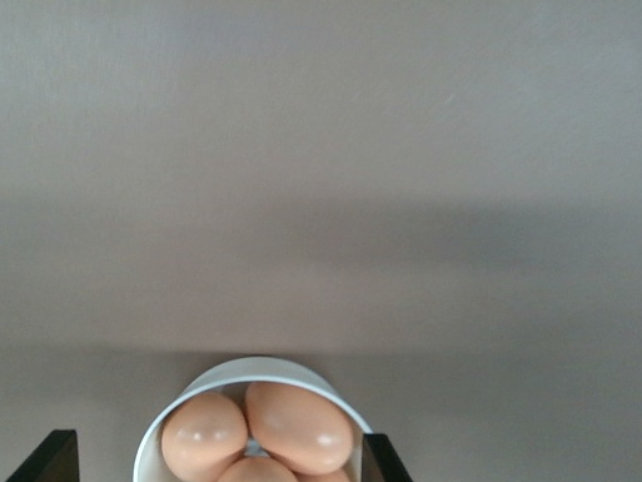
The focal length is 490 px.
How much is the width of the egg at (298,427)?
about 3.3 centimetres
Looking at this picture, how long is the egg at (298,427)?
about 5.3 centimetres
